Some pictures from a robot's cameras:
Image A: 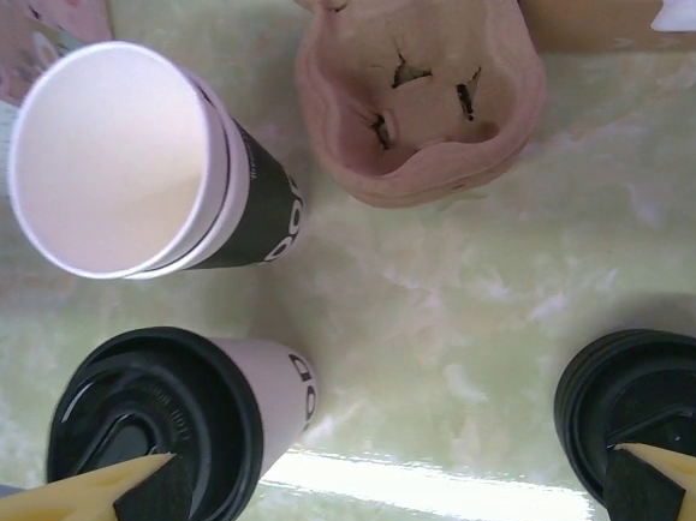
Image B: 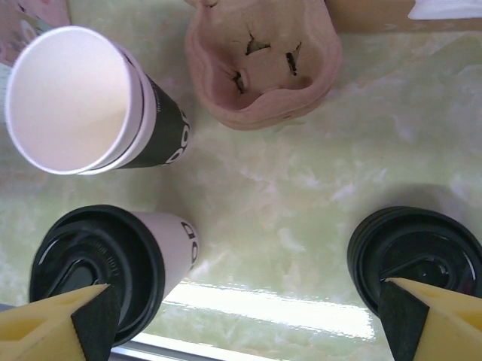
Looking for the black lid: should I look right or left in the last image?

left

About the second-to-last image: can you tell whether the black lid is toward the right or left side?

left

